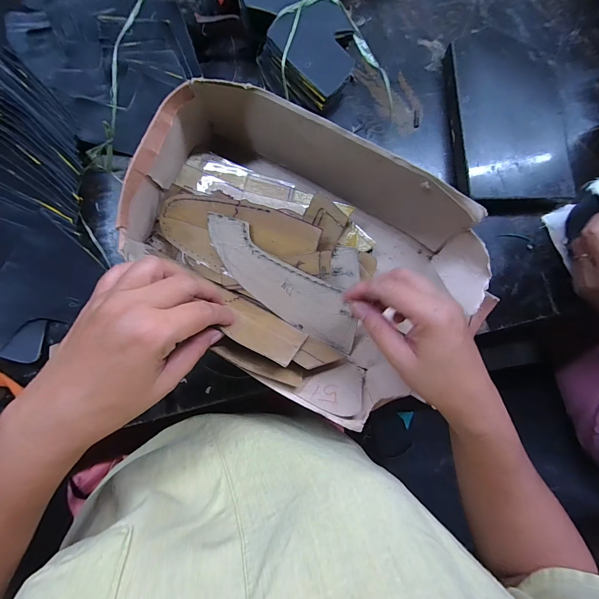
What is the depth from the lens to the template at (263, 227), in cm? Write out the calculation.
Edge pixels: (160, 215), (316, 252)
True size across the line of sight ≈ 15.8 cm
Size in pixels = √((316 − 160)² + (252 − 215)²) = 160 px
Focal length ≈ 310 px
Distance = focal length × true size / size in pixels = 310 × 15.8 / 160 = 30.6 cm
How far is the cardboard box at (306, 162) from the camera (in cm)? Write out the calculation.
Edge pixels: (150, 122), (492, 308)
True size across the line of sight ≈ 38.3 cm
Size in pixels = √((492 − 150)² + (308 − 122)²) = 389 px
Distance = focal length × true size / size in pixels = 310 × 38.3 / 389 = 30.5 cm
